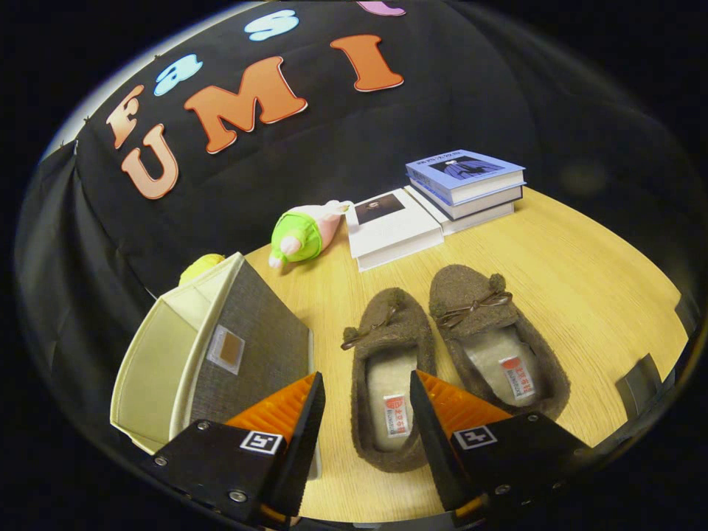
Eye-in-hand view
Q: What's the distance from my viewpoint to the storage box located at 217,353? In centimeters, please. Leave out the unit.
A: 15.6
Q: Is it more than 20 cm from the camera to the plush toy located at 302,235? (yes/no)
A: yes
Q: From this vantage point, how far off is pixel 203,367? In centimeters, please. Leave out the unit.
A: 13.5
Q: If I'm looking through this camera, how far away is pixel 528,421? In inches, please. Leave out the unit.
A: 2.2
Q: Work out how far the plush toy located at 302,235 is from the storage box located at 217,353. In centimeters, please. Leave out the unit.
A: 34.0
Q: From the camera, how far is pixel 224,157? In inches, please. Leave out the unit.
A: 24.9
